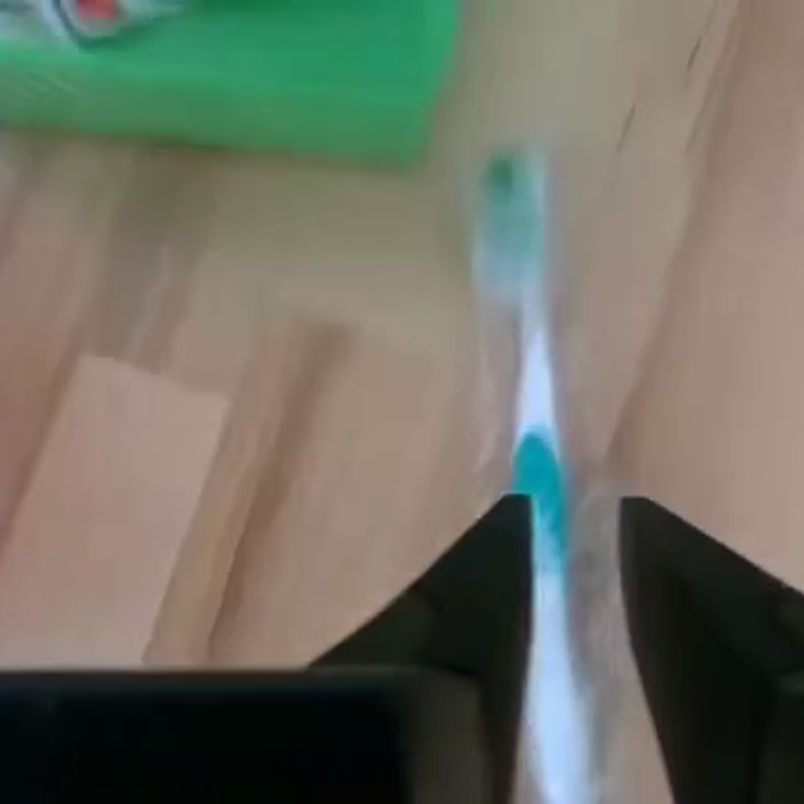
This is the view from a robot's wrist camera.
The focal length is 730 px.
[request] What advance is still needed to bring the fingertips level with the toothbrush located at (523, 425)? Tell me briefly.
[reply] Something like 6.9 cm.
[request] how far is the toothbrush located at (523, 425) off the gripper centerline, left or right? Tell me briefly.
[reply] Roughly 0.8 cm left.
